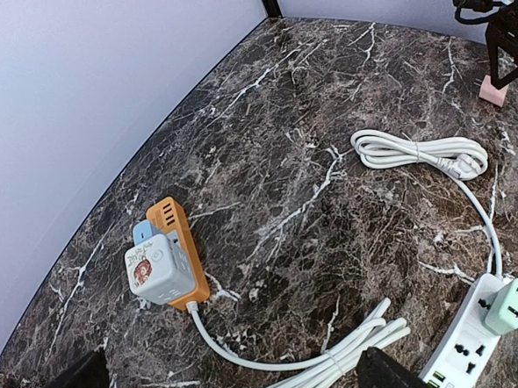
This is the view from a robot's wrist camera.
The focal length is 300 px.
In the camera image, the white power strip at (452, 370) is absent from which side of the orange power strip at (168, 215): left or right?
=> left
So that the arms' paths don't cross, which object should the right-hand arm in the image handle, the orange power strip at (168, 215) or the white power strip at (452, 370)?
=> the white power strip
